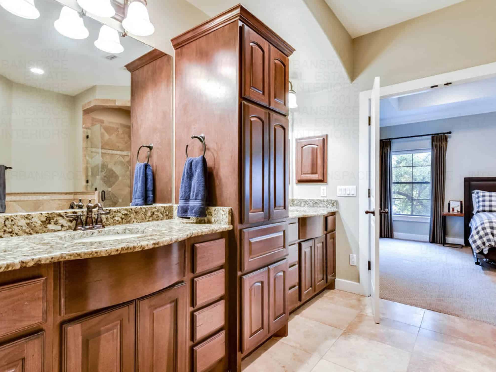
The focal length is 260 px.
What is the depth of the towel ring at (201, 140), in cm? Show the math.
Endpoints: (203, 134), (203, 157)
True span: about 14.8 cm
Span in the image = 157 - 134 = 23 px
Depth = focal length * true span / span in the image = 260 * 14.8 / 23 = 167.3 cm
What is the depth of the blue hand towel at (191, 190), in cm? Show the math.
Endpoints: (193, 157), (191, 218)
True span: about 38.2 cm
Span in the image = sqrt((193 - 191)^2 + (218 - 157)^2) = 61 px
Depth = focal length * true span / span in the image = 260 * 38.2 / 61 = 162.8 cm
